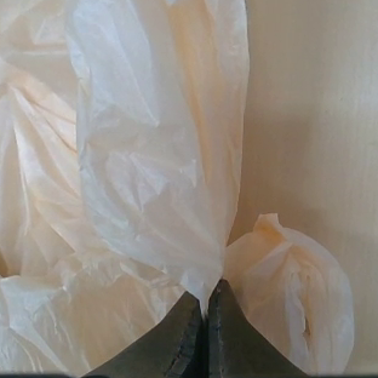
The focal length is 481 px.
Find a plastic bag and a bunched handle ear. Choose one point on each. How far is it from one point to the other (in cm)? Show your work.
Plastic bag: pixel (140, 154), depth ≈ 14.5 cm
Bunched handle ear: pixel (291, 287), depth ≈ 14.8 cm
Gap in the image plane ≈ 6.2 cm
Depth gap = 14.8 - 14.5 = 0.3 cm
Total distance = sqrt(gap in the image plane^2 + depth gap^2) = sqrt(6.2^2 + 0.3^2) = 6.2 cm
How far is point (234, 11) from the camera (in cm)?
15.5
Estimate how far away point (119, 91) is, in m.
0.145
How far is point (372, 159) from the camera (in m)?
0.161
